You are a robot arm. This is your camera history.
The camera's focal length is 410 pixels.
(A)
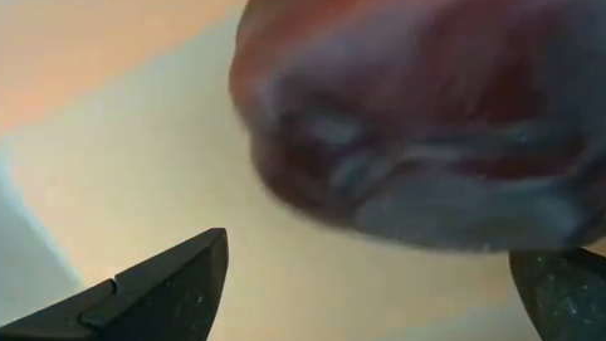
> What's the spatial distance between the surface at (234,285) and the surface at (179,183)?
around 4.9 centimeters
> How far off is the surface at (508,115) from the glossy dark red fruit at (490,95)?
around 0.4 centimeters
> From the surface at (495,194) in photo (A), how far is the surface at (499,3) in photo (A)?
around 3.2 centimeters
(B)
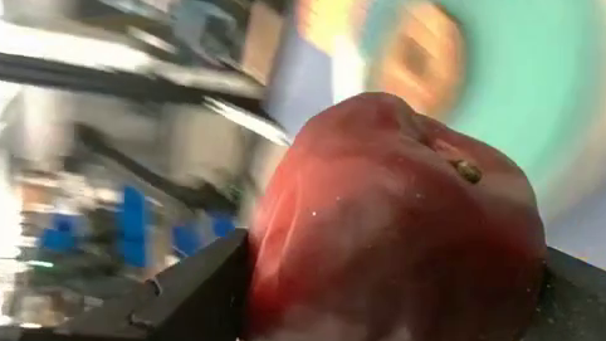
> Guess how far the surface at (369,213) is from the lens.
around 6.7 centimeters
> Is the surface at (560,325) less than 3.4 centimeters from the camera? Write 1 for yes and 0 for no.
0
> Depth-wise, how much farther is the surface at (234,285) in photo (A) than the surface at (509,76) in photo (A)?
around 10.8 centimeters
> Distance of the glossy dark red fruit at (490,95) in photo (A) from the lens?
around 6.4 centimeters
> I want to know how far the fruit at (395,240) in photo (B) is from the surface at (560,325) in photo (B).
around 3.8 centimeters
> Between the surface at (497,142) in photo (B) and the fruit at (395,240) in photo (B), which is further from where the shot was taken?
the surface at (497,142) in photo (B)
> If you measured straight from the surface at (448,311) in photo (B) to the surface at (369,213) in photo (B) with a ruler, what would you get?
around 2.4 centimeters
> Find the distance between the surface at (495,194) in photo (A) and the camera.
around 7.2 centimeters
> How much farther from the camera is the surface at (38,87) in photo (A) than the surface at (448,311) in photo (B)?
8.7 centimeters
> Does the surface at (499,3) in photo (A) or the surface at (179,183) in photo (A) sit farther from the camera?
the surface at (179,183) in photo (A)
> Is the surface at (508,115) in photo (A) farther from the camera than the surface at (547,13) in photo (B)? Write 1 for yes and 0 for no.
0
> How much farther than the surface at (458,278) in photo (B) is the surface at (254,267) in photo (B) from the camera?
around 2.2 centimeters
